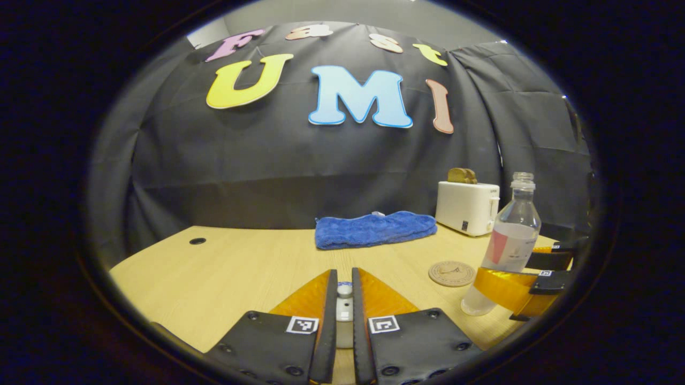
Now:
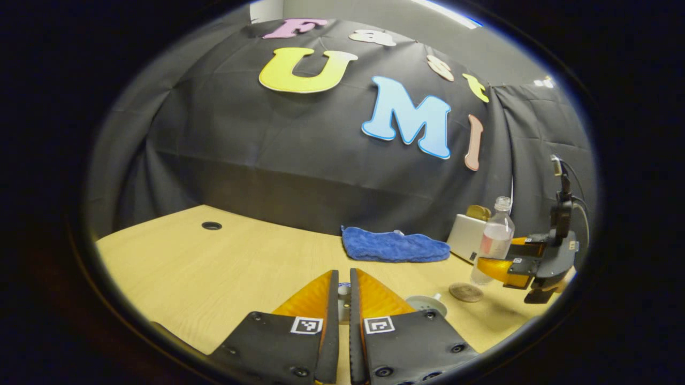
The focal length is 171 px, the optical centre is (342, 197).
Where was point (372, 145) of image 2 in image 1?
[324, 133]
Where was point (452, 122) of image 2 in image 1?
[407, 90]
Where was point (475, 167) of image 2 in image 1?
[449, 129]
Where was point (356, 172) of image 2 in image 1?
[314, 163]
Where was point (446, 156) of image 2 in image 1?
[408, 124]
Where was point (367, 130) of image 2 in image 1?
[314, 120]
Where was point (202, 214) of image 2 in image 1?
[190, 233]
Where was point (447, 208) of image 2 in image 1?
[428, 177]
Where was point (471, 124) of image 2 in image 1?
[432, 89]
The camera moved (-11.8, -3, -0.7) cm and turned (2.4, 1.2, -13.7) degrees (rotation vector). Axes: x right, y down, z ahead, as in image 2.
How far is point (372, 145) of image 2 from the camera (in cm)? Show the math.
In image 1: (324, 133)
Lens distortion: too large to triangulate
Estimated depth ≈ 55.3 cm
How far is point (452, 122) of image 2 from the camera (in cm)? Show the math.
In image 1: (407, 90)
Lens distortion: too large to triangulate
Estimated depth ≈ 58.8 cm
